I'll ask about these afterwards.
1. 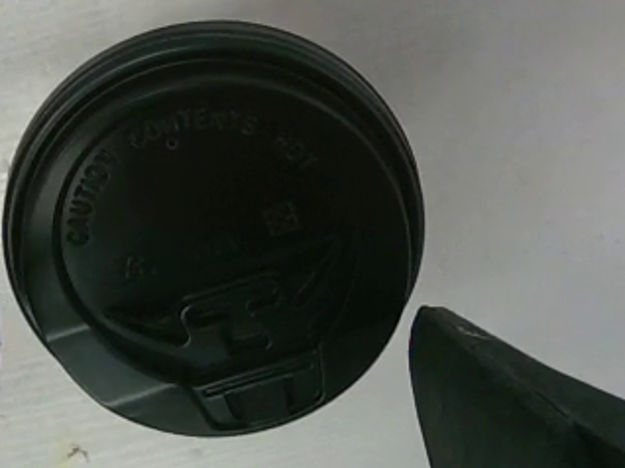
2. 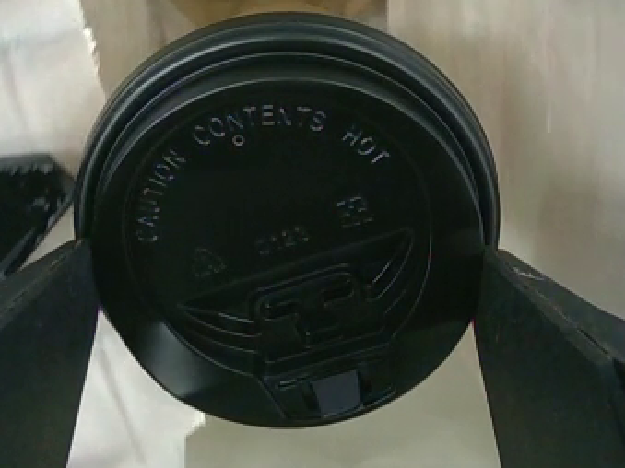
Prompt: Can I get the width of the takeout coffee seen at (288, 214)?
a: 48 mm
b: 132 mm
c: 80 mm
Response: c: 80 mm

